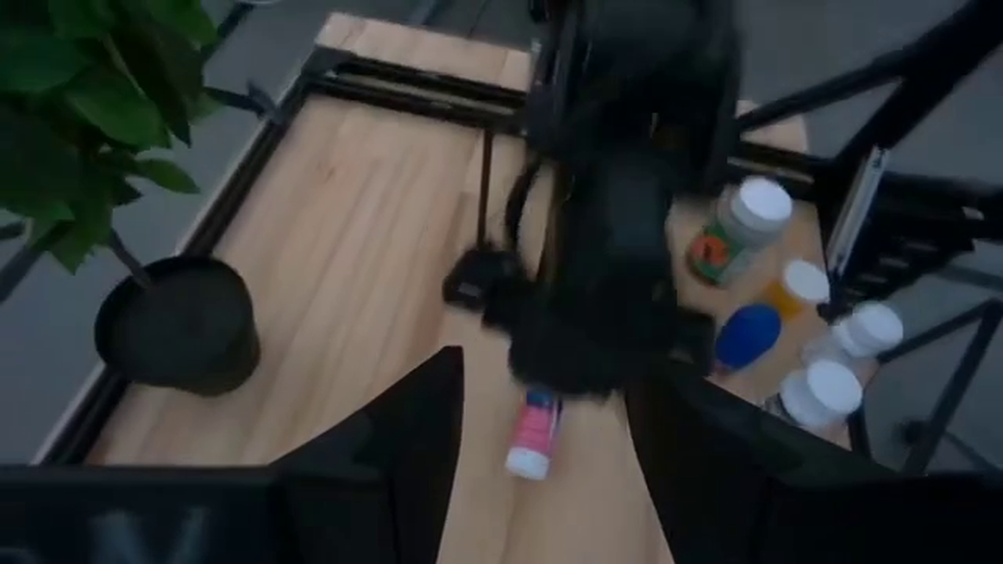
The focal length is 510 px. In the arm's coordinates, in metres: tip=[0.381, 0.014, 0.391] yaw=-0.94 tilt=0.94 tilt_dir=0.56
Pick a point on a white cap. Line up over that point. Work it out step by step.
White cap: pixel (820, 389)
Spot straight below the gripper: (477, 562)
Gap right in the image: about 0.267 m
Gap up in the image: about 0.111 m
Image right, in the arm's axes = (cos(yaw), sin(yaw)) = (cos(-0.94), sin(-0.94)) = (0.590, -0.808)
Image up, in the arm's axes = (-sin(yaw), cos(yaw)) = (0.808, 0.590)
Move = gap right * image right + gap up * image up = 0.267 * (0.590, -0.808) + 0.111 * (0.808, 0.590) = (0.247, -0.150) m
New position = tip + move = (0.381, 0.014) + (0.247, -0.150) = (0.628, -0.136) m
Distance to move = sqrt(0.247^2 + (-0.150)^2) = 0.289 m
Lined up to begin with (within 0.02 m)? 0.289 >= 0.02, so no
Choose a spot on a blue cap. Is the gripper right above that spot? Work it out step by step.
Blue cap: pixel (749, 331)
Spot straight below the gripper: (477, 562)
Gap right in the image: about 0.215 m
Gap up in the image: about 0.157 m
Image right, in the arm's axes = (cos(yaw), sin(yaw)) = (cos(-0.94), sin(-0.94)) = (0.590, -0.808)
Image up, in the arm's axes = (-sin(yaw), cos(yaw)) = (0.808, 0.590)
Move = gap right * image right + gap up * image up = 0.215 * (0.590, -0.808) + 0.157 * (0.808, 0.590) = (0.254, -0.081) m
New position = tip + move = (0.381, 0.014) + (0.254, -0.081) = (0.635, -0.067) m
Distance to move = sqrt(0.254^2 + (-0.081)^2) = 0.267 m
Lined up (within 0.02 m)? 0.267 >= 0.02, so no
